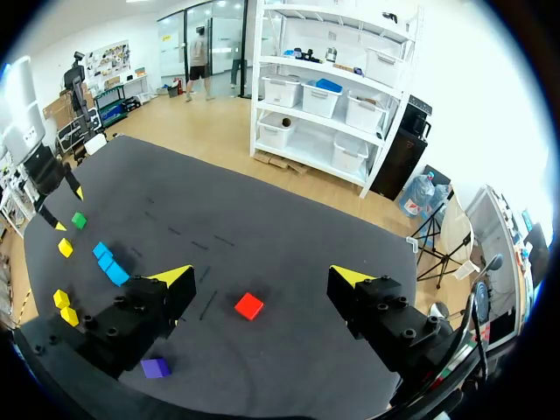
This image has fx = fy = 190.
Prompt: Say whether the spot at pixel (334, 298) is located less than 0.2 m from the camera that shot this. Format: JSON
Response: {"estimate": true}

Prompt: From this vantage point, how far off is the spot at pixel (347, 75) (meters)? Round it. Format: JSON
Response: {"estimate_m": 0.9}

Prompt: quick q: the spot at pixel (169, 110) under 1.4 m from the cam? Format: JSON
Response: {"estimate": false}

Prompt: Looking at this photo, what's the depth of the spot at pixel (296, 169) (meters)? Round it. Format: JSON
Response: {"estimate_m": 1.6}

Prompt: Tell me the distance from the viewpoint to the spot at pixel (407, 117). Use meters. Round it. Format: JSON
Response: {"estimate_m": 1.1}

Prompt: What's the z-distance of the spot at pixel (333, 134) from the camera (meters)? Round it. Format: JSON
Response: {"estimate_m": 1.7}

